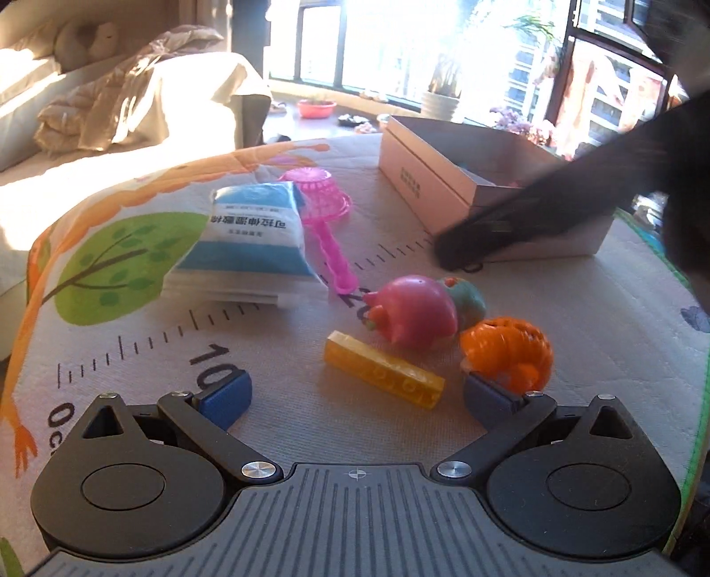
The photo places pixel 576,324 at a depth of 0.22 m.
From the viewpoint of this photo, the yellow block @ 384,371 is 0.16 m away.
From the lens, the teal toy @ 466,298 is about 0.18 m away.
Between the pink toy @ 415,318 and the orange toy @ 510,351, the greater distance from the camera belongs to the pink toy.
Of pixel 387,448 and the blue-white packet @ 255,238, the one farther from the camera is the blue-white packet @ 255,238.
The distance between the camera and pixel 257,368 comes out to 0.17 m.
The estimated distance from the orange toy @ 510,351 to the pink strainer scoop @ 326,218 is 0.19 m.
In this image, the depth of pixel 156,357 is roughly 0.16 m.
